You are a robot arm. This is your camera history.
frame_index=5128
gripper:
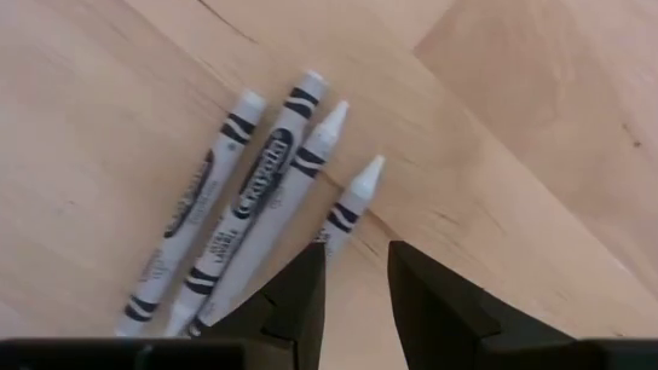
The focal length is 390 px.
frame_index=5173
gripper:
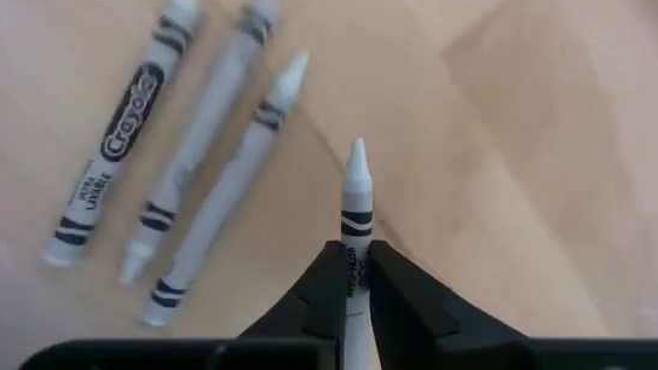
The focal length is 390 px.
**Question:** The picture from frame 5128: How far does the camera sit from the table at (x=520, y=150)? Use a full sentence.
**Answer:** The depth of the table at (x=520, y=150) is 5.3 inches.

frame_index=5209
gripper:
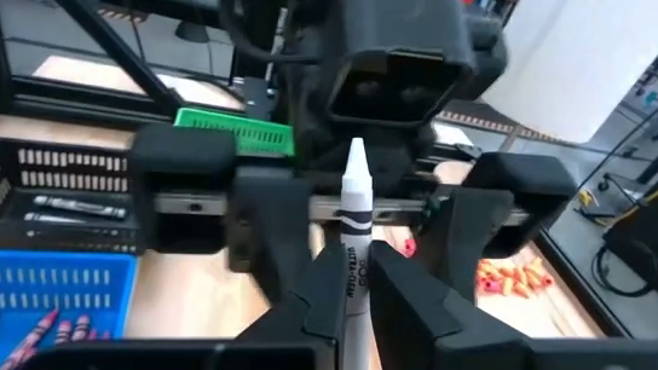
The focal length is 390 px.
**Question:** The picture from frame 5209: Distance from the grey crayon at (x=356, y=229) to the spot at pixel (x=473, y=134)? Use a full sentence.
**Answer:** The real-world distance between the spot at pixel (x=473, y=134) and the grey crayon at (x=356, y=229) is approximately 123.6 inches.

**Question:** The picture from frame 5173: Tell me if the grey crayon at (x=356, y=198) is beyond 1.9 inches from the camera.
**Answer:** yep

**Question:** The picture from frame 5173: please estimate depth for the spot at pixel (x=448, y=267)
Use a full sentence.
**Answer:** Looking through the camera, the spot at pixel (x=448, y=267) is about 5.5 inches away.

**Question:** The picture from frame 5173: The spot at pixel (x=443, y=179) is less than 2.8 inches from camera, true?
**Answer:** nope

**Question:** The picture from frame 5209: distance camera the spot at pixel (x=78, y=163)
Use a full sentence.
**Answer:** From where the picture was taken, the spot at pixel (x=78, y=163) is about 15.5 inches away.

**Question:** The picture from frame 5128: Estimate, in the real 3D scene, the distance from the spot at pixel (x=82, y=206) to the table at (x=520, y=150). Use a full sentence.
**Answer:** The spot at pixel (x=82, y=206) and the table at (x=520, y=150) sit about 5.5 inches from each other.

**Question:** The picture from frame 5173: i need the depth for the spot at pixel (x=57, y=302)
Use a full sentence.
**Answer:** The z-distance from the camera to the spot at pixel (x=57, y=302) is 4.6 inches.

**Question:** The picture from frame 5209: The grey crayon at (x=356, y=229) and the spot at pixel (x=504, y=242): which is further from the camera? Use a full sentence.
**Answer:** Of the grey crayon at (x=356, y=229) and the spot at pixel (x=504, y=242), the camera is farther from the spot at pixel (x=504, y=242).

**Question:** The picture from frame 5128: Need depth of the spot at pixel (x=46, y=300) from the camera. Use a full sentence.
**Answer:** The depth of the spot at pixel (x=46, y=300) is 4.6 inches.

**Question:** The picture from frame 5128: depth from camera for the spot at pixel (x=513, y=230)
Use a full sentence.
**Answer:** The depth of the spot at pixel (x=513, y=230) is 5.4 inches.

